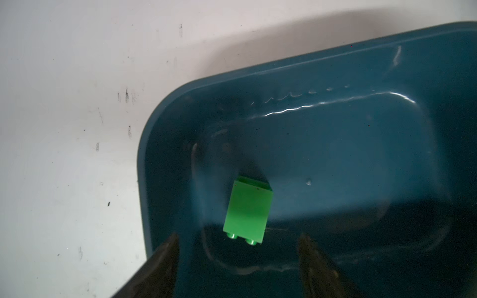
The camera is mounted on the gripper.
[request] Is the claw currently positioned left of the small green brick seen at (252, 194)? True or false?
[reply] True
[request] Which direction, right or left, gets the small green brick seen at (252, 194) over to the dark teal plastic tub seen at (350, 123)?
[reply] Right
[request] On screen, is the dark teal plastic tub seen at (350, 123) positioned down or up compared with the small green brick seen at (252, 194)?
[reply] Up
